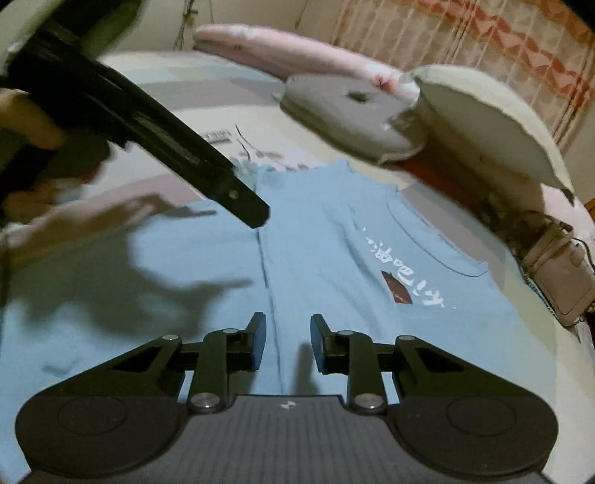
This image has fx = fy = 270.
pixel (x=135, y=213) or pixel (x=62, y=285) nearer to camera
pixel (x=62, y=285)
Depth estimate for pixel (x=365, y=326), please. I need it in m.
0.208m
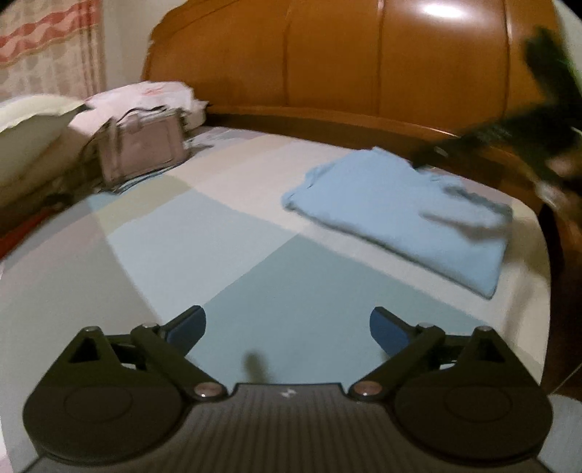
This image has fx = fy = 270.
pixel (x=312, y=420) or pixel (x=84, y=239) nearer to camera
pixel (x=312, y=420)
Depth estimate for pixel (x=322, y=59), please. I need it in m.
0.516m
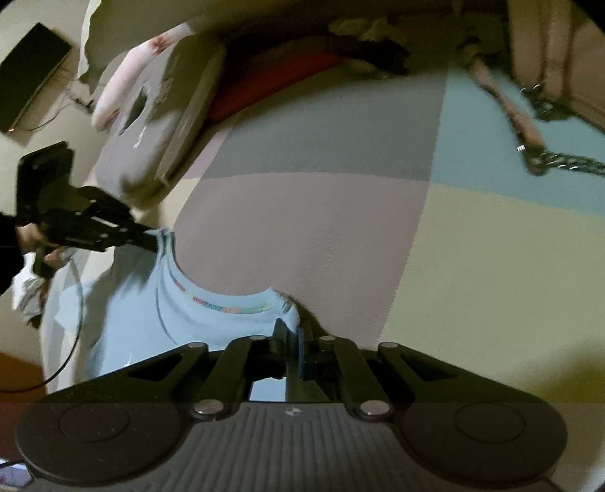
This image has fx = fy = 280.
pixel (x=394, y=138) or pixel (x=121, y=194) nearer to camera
pixel (x=394, y=138)
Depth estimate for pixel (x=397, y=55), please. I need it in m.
0.170m
